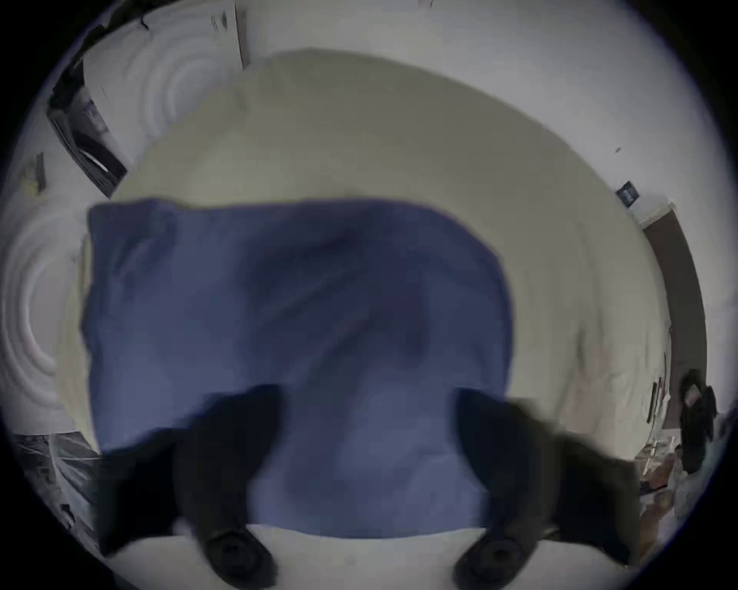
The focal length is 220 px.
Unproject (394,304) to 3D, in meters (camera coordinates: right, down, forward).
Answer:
(0.018, 0.006, 0.160)

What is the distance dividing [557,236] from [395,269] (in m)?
0.273

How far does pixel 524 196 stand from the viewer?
0.242 metres

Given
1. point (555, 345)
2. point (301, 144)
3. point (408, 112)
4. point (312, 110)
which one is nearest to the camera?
point (555, 345)

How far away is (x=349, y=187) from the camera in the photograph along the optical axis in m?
0.192

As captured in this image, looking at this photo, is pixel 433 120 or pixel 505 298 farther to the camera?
pixel 433 120

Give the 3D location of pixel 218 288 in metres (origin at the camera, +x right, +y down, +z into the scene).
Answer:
(-0.125, -0.006, 0.154)

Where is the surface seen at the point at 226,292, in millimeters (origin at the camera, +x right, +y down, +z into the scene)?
(-117, -3, 154)

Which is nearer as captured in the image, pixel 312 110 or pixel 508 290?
pixel 508 290

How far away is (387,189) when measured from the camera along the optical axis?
19.8 cm

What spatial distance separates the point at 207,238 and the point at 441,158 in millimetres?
277

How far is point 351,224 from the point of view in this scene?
0.591 ft

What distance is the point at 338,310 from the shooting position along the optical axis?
14.8cm

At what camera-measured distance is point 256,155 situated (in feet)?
0.629

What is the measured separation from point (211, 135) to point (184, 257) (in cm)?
20.7

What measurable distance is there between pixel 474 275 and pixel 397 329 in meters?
0.088

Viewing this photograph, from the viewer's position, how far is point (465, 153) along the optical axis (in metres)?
0.246

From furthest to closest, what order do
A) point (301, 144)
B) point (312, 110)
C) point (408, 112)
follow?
1. point (408, 112)
2. point (312, 110)
3. point (301, 144)

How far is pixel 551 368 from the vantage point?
171 mm

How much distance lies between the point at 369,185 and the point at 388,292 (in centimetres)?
11.3

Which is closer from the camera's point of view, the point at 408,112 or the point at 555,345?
the point at 555,345

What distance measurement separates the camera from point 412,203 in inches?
7.76

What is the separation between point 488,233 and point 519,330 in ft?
0.346
